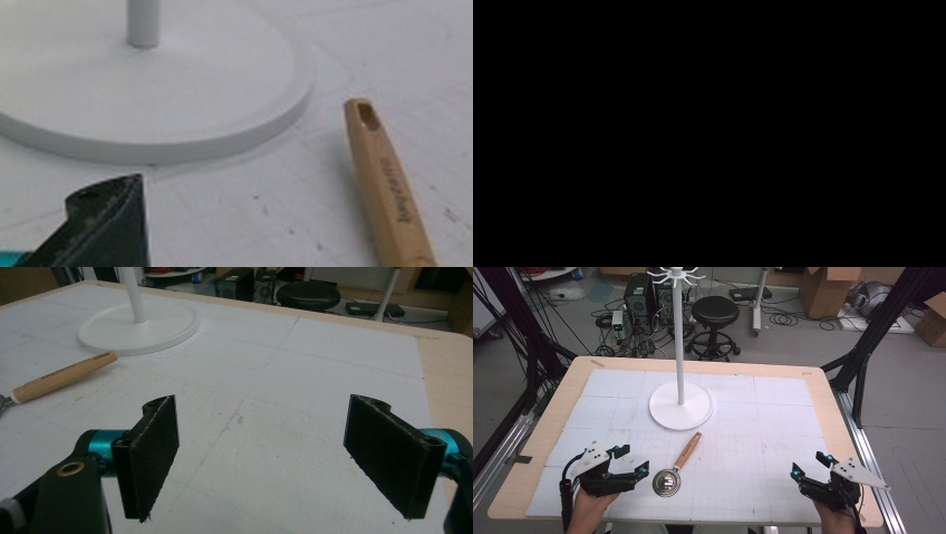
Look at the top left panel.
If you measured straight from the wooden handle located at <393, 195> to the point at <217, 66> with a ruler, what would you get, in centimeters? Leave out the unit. 14.2
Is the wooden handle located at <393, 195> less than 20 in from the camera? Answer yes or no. Yes
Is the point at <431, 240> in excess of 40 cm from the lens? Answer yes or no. No
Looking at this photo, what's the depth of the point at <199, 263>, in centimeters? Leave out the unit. 21.9
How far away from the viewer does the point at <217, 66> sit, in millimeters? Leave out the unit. 329
